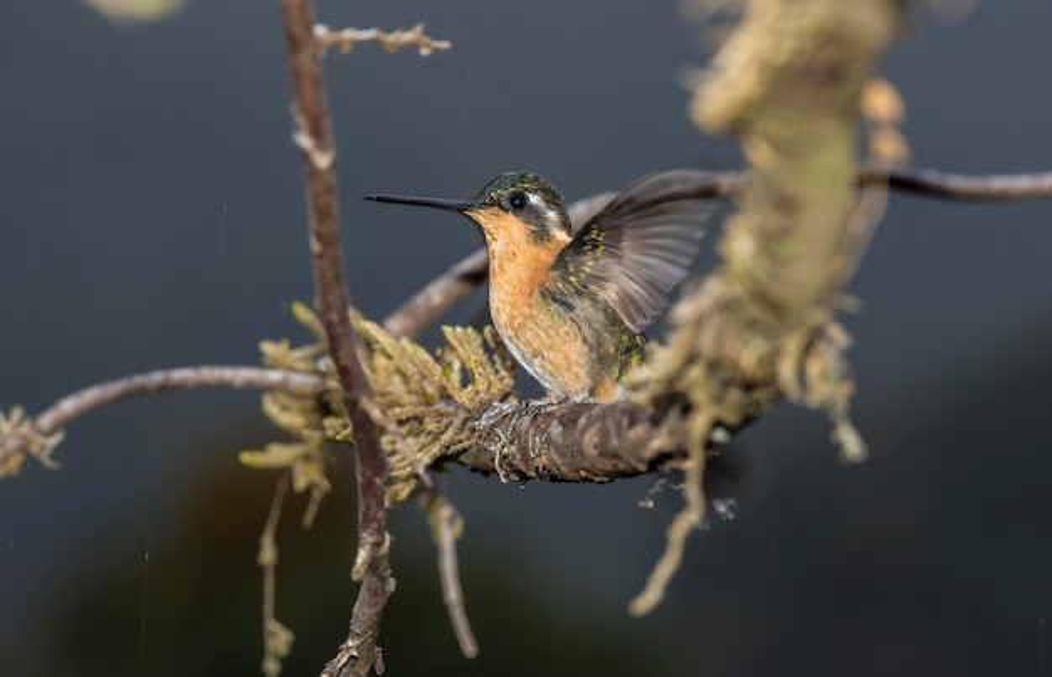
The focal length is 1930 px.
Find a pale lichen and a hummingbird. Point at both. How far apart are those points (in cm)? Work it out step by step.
Pale lichen: pixel (395, 402), depth ≈ 45.4 cm
Hummingbird: pixel (580, 271), depth ≈ 47.2 cm
Offset across the image ≈ 5.4 cm
Depth offset = 47.2 - 45.4 = 1.8 cm
Straight-line distance = √(offset across the image² + depth offset²) = √(5.4² + 1.8²) = 5.7 cm
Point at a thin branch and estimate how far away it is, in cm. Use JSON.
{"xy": [451, 566], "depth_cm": 36.5}
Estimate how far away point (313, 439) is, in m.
0.457
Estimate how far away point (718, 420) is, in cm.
32.6
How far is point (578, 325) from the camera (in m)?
0.476
